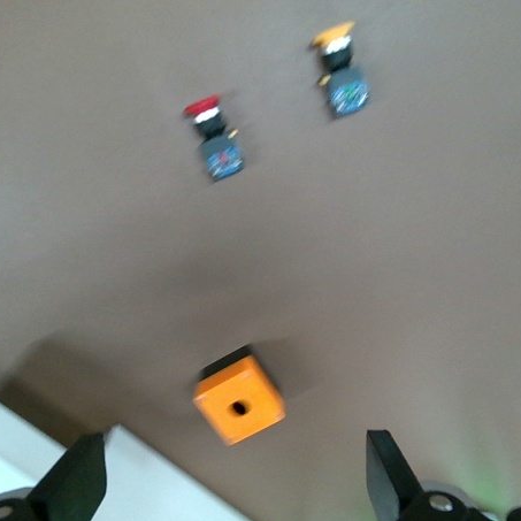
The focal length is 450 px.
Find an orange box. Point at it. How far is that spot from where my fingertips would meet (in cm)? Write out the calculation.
Where the fingertips would meet: pixel (235, 439), depth ≈ 16.4 cm
Orange box: pixel (237, 397), depth ≈ 50.9 cm
Ahead = object depth - fingertip depth = 50.9 - 16.4 = 34.5 cm
Right of the fingertips ≈ -2.1 cm
Down from the fingertips ≈ 7.7 cm
Straight-line distance = √(ahead² + right² + down²) = √(34.5² + (-2.1)² + 7.7²) = 35.4 cm
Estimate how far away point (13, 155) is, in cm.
47.2
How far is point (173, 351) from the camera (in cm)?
55.6
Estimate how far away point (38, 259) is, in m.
0.512
